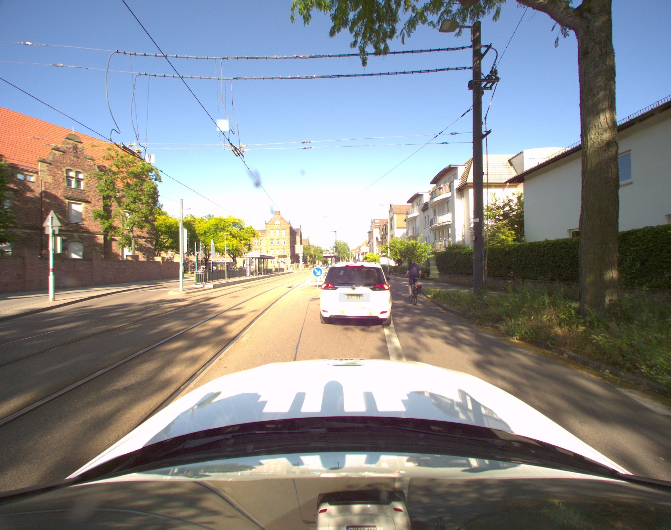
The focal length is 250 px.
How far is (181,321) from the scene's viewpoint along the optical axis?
282 inches

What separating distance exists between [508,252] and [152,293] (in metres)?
19.2

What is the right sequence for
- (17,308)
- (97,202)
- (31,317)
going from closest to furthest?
(31,317) → (17,308) → (97,202)

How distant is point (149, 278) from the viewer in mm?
27526

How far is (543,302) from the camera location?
5345 mm

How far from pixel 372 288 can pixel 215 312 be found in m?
5.69

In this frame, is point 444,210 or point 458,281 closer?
point 458,281

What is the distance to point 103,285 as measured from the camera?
2106cm

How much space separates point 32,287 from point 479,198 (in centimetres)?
2495

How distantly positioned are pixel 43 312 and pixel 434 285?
18.6 meters

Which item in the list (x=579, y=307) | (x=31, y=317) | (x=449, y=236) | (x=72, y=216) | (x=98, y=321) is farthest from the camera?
(x=72, y=216)

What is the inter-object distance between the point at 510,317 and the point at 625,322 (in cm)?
173

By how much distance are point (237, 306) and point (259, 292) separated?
4818mm

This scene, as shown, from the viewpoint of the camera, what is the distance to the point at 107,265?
852 inches

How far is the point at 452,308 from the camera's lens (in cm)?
837

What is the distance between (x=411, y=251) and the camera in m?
28.4

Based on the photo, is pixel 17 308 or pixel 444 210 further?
pixel 444 210

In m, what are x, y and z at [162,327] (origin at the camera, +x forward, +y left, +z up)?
(6.57, 4.65, -1.65)

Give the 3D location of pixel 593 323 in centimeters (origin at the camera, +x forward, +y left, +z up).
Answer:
(438, -441, -103)

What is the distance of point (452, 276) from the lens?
17055mm

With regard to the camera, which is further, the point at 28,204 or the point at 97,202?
the point at 97,202

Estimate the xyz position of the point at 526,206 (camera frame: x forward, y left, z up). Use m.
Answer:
(16.80, -12.47, 3.75)

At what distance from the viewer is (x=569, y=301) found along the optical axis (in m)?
5.10
